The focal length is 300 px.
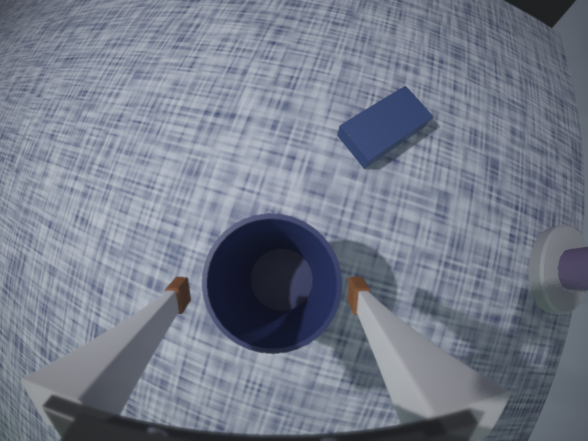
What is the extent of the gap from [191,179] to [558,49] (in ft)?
1.754

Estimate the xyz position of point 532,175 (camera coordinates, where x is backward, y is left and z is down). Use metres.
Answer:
(-0.236, -0.247, -0.046)

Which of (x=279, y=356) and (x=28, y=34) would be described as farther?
(x=28, y=34)

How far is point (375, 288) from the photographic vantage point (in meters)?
0.228

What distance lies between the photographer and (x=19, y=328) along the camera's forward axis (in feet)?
0.763

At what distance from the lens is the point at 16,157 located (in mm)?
270

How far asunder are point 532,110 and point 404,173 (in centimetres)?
19.9

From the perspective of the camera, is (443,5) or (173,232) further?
(443,5)

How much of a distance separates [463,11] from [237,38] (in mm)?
292

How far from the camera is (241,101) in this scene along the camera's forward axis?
0.854 ft

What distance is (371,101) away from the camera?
0.255 meters

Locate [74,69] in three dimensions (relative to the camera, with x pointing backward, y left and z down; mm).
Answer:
(-286, 295, -203)

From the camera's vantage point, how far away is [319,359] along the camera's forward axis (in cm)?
22.0

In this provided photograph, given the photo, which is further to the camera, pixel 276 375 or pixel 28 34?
pixel 28 34

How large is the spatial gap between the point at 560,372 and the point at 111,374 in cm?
185.6

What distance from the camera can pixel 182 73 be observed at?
270mm

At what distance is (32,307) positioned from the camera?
0.236m
